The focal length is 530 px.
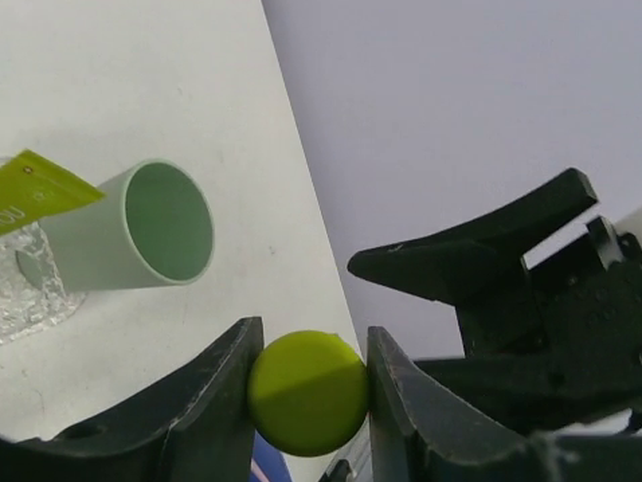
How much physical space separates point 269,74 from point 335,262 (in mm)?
324

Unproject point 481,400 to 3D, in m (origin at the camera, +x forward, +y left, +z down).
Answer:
(0.218, -0.068, 0.067)

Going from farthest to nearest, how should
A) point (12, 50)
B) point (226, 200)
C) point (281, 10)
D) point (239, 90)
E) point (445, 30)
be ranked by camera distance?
1. point (281, 10)
2. point (445, 30)
3. point (239, 90)
4. point (226, 200)
5. point (12, 50)

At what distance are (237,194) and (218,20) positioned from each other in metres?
0.239

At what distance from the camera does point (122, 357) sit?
0.463m

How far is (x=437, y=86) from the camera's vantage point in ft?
2.639

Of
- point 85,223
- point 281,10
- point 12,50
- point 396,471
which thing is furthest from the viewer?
point 281,10

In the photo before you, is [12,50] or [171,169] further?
[12,50]

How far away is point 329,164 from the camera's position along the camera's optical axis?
894 mm

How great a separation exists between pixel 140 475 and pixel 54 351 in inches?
15.78

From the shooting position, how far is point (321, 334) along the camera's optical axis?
12.3cm

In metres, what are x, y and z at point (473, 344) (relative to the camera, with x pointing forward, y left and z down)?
(0.273, -0.080, 0.054)

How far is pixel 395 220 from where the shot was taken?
0.870 meters

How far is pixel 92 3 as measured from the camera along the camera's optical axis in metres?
0.522

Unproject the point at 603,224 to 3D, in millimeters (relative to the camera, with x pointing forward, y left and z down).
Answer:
(242, -131, -7)

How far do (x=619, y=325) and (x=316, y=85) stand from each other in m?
0.737

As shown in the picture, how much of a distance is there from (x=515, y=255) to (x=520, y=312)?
0.095 ft

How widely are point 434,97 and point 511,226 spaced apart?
0.597 meters

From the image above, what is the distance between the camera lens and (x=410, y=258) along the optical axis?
26.5 centimetres

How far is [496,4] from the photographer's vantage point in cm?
75.2

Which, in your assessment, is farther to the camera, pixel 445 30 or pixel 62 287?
pixel 445 30

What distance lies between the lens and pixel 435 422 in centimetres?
7.7

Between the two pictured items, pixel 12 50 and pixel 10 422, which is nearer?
pixel 10 422
